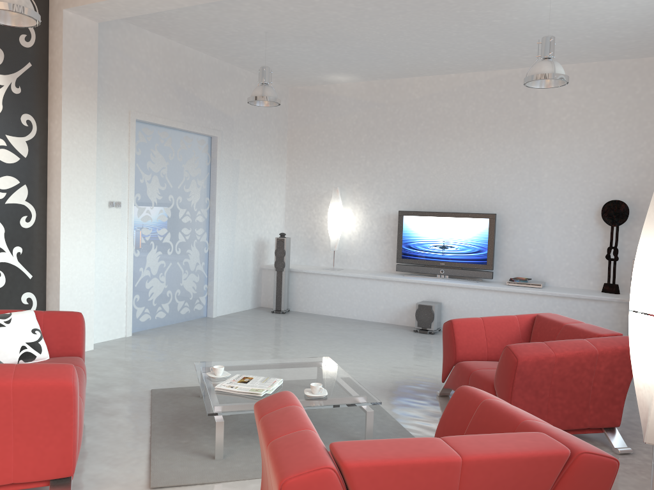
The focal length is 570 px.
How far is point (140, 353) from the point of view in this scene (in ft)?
18.8

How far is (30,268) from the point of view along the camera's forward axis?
538 cm

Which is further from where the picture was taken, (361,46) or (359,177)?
(359,177)

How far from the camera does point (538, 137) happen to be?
24.3 feet

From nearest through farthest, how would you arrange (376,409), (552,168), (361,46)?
(376,409)
(361,46)
(552,168)

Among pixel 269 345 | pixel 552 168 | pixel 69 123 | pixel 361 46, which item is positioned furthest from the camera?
pixel 552 168

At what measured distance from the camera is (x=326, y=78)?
27.8 ft

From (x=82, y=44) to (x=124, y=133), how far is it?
41.2 inches

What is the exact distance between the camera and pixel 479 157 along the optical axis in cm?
777

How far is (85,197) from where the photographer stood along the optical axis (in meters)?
5.63

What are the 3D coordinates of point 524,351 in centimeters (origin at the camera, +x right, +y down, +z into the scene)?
(125, 67, 359)

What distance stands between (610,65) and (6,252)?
23.1 feet

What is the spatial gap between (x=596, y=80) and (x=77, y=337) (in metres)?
6.56

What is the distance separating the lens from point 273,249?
9.05 meters

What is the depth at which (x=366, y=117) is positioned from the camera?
855 centimetres

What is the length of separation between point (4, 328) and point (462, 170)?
5.97 metres

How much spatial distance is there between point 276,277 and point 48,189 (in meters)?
3.57

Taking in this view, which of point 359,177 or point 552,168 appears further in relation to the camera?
point 359,177

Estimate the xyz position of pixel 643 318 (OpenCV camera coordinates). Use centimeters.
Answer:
(155, 36, 277)

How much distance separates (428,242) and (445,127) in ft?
5.38

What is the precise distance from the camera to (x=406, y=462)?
5.70 ft

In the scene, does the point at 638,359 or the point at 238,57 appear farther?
the point at 238,57

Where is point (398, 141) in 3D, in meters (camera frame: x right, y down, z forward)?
(1.05, -1.51, 8.31)
